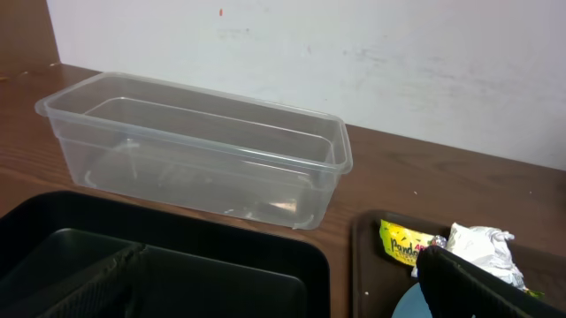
Tell me the distance from the viewpoint to the black tray located at [234, 272]. A rough figure will do.
Answer: 268 millimeters
From the hand camera, give the black tray located at [234, 272]'s vertical offset from the gripper centerline. A rough figure will do.
Answer: down: 141 millimeters
Tell me the sideways distance I'd have to cover to line up with the black tray located at [234, 272]. A rough figure will do.
Answer: left: 47 millimeters
